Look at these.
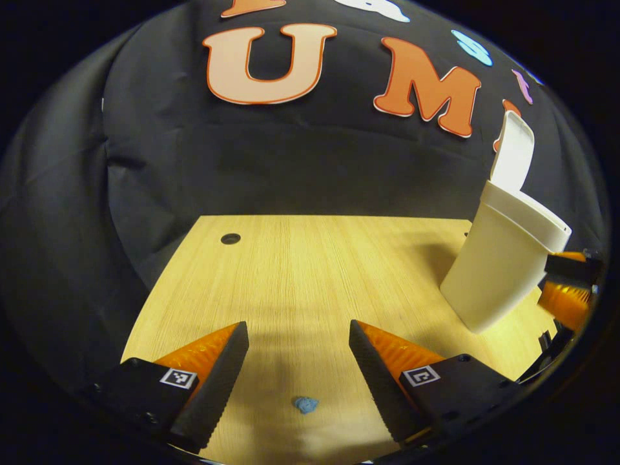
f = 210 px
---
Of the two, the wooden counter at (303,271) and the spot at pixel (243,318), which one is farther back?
the wooden counter at (303,271)

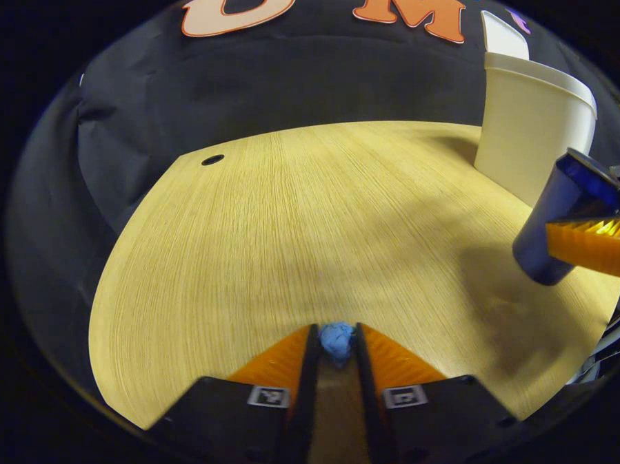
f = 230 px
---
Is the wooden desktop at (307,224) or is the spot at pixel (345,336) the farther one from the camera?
the wooden desktop at (307,224)

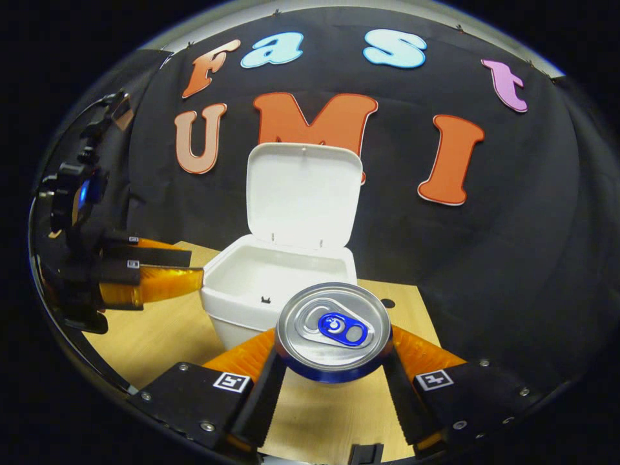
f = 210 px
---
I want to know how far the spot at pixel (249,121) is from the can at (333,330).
about 662 mm

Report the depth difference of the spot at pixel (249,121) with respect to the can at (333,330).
about 440 mm

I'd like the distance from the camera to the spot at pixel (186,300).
about 512 mm

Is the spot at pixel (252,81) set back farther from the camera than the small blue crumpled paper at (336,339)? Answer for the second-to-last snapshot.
yep

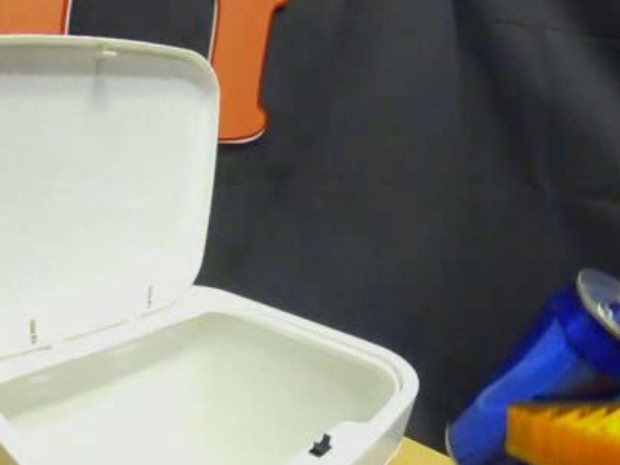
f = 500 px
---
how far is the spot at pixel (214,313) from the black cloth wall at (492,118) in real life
about 553 mm

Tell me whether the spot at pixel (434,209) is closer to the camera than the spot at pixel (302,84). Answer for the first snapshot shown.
nope

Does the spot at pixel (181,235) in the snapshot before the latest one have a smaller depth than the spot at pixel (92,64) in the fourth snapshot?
nope

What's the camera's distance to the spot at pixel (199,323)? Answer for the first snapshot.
about 287 mm

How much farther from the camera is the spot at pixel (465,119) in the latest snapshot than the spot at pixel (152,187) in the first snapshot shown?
280 mm

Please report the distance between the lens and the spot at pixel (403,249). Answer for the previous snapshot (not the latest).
about 628 mm

